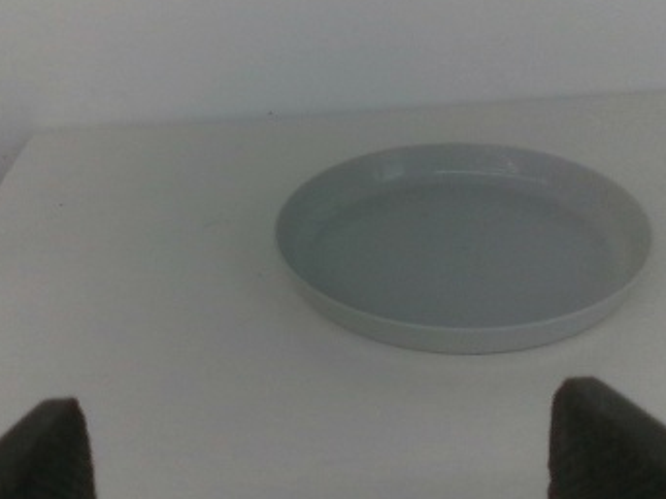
Query: Of the two, the spot at pixel (352, 397) and the spot at pixel (358, 216), which one is farther back?
Result: The spot at pixel (358, 216), I'd say.
Query: Does the spot at pixel (336, 369) lie beyond 60cm of the camera? Reply YES or NO.
Result: NO
Query: Which is the more faraway one, the spot at pixel (4, 57) or the spot at pixel (399, 206)?
Result: The spot at pixel (4, 57) is more distant.
